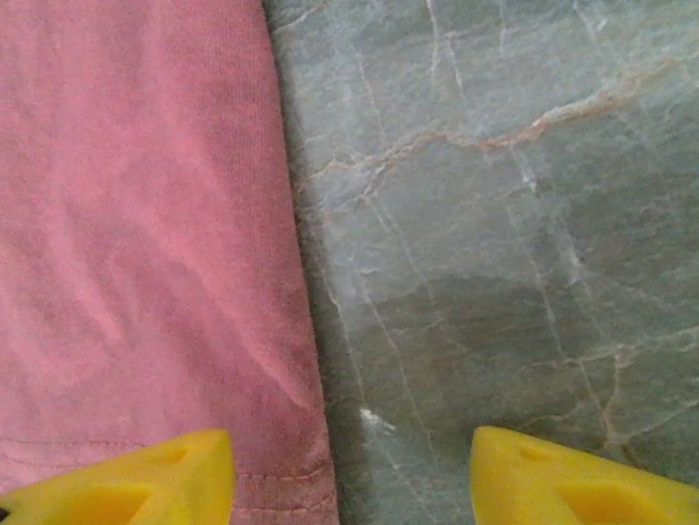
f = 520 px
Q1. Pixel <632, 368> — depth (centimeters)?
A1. 8.0

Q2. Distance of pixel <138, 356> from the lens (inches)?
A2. 4.9

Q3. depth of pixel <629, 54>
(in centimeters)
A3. 7.5

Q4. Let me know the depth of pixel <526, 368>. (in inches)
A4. 3.5

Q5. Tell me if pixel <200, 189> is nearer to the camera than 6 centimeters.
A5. no

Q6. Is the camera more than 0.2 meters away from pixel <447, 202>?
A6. no

